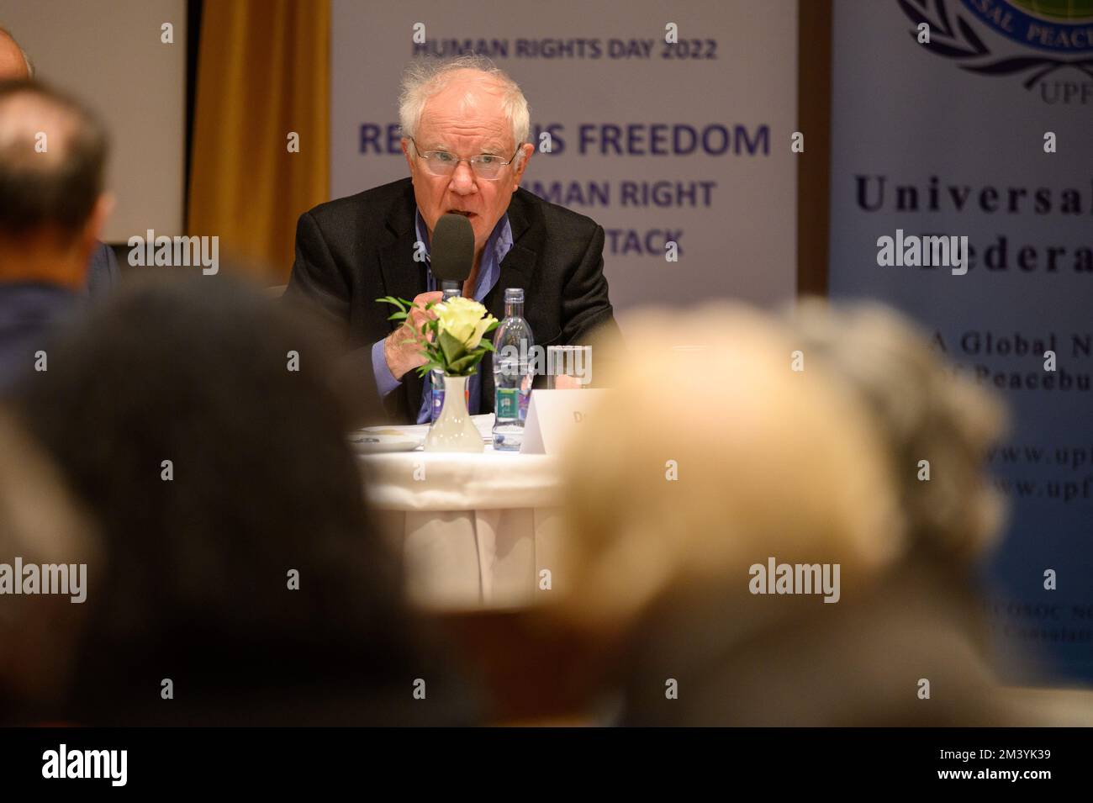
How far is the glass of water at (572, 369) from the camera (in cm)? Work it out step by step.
Opposite edges: (546, 367), (592, 367)
Actual size ≈ 9.9 cm
Size in the image = 592 - 546 = 46 px
Focal length ≈ 2310 px
Distance from the camera = focal length * actual size / size in the image = 2310 * 9.9 / 46 = 497.2 cm
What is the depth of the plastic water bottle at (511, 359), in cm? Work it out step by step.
Opposite edges: (513, 288), (513, 451)
Actual size ≈ 34.0 cm
Size in the image = 451 - 288 = 163 px
Distance from the camera = focal length * actual size / size in the image = 2310 * 34.0 / 163 = 481.8 cm
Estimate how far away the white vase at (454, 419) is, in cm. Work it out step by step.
Opposite edges: (454, 375), (454, 453)
Actual size ≈ 14.4 cm
Size in the image = 453 - 375 = 78 px
Distance from the camera = focal length * actual size / size in the image = 2310 * 14.4 / 78 = 426.5 cm
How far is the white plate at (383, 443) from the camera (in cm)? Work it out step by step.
Opposite edges: (351, 440), (423, 437)
Actual size ≈ 13.3 cm
Size in the image = sqrt((423 - 351)^2 + (440 - 437)^2) = 72 px
Distance from the camera = focal length * actual size / size in the image = 2310 * 13.3 / 72 = 426.7 cm
